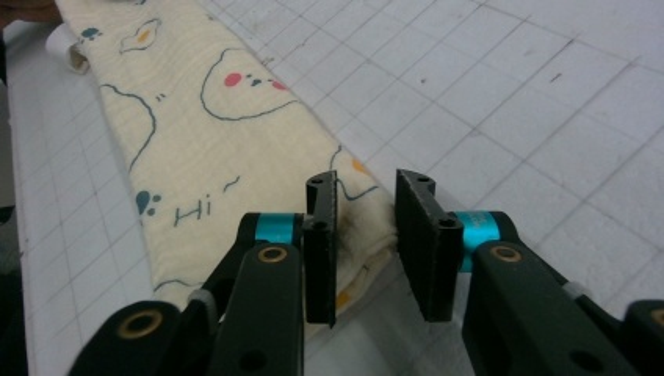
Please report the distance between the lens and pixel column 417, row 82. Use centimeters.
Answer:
approx. 13.3 centimetres
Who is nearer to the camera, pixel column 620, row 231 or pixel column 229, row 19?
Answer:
pixel column 620, row 231
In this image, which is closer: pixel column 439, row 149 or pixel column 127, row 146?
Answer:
pixel column 439, row 149
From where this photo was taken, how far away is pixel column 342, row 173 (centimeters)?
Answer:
approx. 10.3 centimetres
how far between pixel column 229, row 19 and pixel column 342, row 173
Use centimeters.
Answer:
approx. 15.4 centimetres
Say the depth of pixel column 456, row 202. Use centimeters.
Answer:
approx. 10.6 centimetres
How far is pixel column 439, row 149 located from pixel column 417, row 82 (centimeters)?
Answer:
approx. 3.3 centimetres
